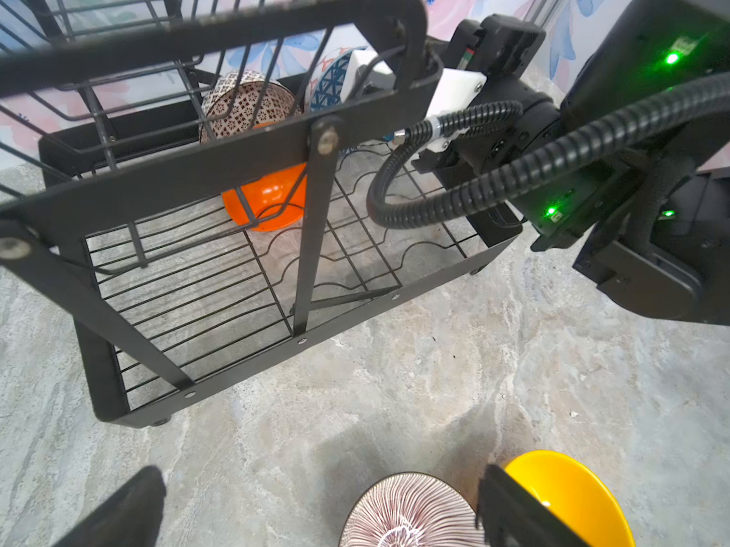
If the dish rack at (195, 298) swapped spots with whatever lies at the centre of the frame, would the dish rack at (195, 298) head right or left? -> right
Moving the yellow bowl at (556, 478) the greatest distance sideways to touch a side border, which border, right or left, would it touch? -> left
